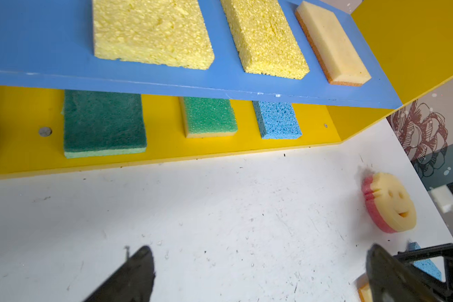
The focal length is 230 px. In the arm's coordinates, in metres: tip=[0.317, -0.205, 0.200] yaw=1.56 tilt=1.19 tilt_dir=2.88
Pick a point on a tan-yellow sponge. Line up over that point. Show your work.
Tan-yellow sponge: pixel (149, 26)
Where the gripper would land: (155, 286)
Offset right in the picture ≈ -0.072 m
Offset up in the picture ≈ 0.127 m
Picture right, in the arm's axes = (cos(yaw), sin(yaw)) = (cos(1.56), sin(1.56)) = (0.011, 1.000)
Picture up, in the arm's axes = (-sin(yaw), cos(yaw)) = (-1.000, 0.011)
Move = offset right × picture right + offset up × picture up = -0.072 × (0.011, 1.000) + 0.127 × (-1.000, 0.011) = (-0.128, -0.071) m
New position = tip + move = (0.317, -0.205) + (-0.128, -0.071) = (0.189, -0.276) m
Length of the move = √((-0.128)² + (-0.071)²) = 0.146 m
Lined up before moving (within 0.02 m)? 0.146 ≥ 0.02, so no
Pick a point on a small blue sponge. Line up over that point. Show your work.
Small blue sponge: pixel (275, 114)
Where the gripper would land: (155, 286)
Offset right in the picture ≈ 0.128 m
Offset up in the picture ≈ 0.225 m
Picture right, in the arm's axes = (cos(yaw), sin(yaw)) = (cos(1.56), sin(1.56)) = (0.011, 1.000)
Picture up, in the arm's axes = (-sin(yaw), cos(yaw)) = (-1.000, 0.011)
Move = offset right × picture right + offset up × picture up = 0.128 × (0.011, 1.000) + 0.225 × (-1.000, 0.011) = (-0.224, 0.130) m
New position = tip + move = (0.317, -0.205) + (-0.224, 0.130) = (0.093, -0.075) m
Length of the move = √((-0.224)² + 0.130²) = 0.259 m
Lined up before moving (within 0.02 m)? 0.259 ≥ 0.02, so no
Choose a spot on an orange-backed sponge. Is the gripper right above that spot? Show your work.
Orange-backed sponge: pixel (390, 207)
Where the gripper would land: (155, 286)
Offset right in the picture ≈ 0.376 m
Offset up in the picture ≈ 0.123 m
Picture right, in the arm's axes = (cos(yaw), sin(yaw)) = (cos(1.56), sin(1.56)) = (0.011, 1.000)
Picture up, in the arm's axes = (-sin(yaw), cos(yaw)) = (-1.000, 0.011)
Move = offset right × picture right + offset up × picture up = 0.376 × (0.011, 1.000) + 0.123 × (-1.000, 0.011) = (-0.119, 0.377) m
New position = tip + move = (0.317, -0.205) + (-0.119, 0.377) = (0.198, 0.172) m
Length of the move = √((-0.119)² + 0.377²) = 0.395 m
Lined up (within 0.02 m)? 0.395 ≥ 0.02, so no
